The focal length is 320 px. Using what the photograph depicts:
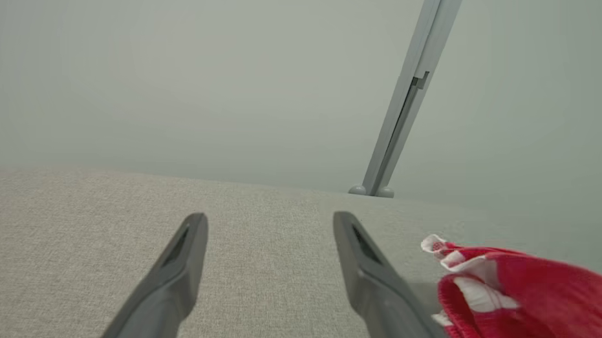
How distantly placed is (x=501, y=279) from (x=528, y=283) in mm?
13

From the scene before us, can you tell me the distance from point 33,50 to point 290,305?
63.5 centimetres

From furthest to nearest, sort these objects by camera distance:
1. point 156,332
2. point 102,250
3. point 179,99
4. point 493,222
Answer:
point 179,99
point 493,222
point 102,250
point 156,332

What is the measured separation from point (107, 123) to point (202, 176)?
210mm

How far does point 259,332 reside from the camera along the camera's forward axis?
202 mm

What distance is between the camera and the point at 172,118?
2.033 feet

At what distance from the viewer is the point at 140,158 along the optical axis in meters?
0.644

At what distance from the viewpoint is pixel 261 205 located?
1.180 feet

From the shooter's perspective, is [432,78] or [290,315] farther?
[432,78]

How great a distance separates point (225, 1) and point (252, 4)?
0.045 meters

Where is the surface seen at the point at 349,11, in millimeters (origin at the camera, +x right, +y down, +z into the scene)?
(84, -275, 586)

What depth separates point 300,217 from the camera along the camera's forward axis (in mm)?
347

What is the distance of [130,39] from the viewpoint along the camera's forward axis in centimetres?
55.0

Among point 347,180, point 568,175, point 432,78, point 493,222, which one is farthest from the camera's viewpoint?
point 568,175

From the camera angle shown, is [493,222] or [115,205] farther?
[493,222]

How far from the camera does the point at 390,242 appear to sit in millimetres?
329

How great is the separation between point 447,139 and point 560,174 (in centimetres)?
33.5

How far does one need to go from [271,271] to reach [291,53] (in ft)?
1.493

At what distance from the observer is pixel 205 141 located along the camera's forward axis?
0.649 metres

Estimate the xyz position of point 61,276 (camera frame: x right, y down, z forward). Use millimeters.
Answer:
(-173, 78, 208)

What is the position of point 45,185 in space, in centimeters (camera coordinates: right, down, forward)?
(-27.6, 1.7, 31.8)

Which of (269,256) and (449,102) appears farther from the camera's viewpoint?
(449,102)

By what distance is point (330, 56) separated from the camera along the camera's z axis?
61.4 cm
